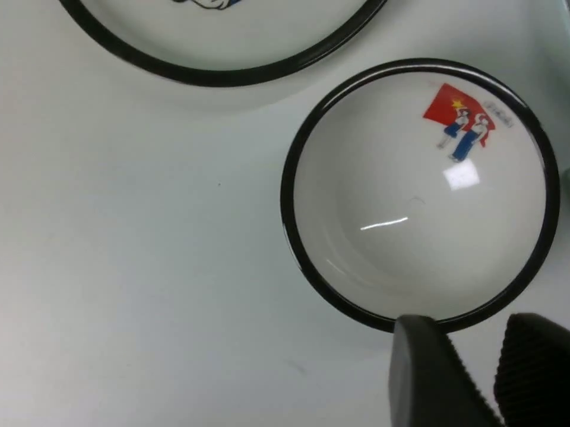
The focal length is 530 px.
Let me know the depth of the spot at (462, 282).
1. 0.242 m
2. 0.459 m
1
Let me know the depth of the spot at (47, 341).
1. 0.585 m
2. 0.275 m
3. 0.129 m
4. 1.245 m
2
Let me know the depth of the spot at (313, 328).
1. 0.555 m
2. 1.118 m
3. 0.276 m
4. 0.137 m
3
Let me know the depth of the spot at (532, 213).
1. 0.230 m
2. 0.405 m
1
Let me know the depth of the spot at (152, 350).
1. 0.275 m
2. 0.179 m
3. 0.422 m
1
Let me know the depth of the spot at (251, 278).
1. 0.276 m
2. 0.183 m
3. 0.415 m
1
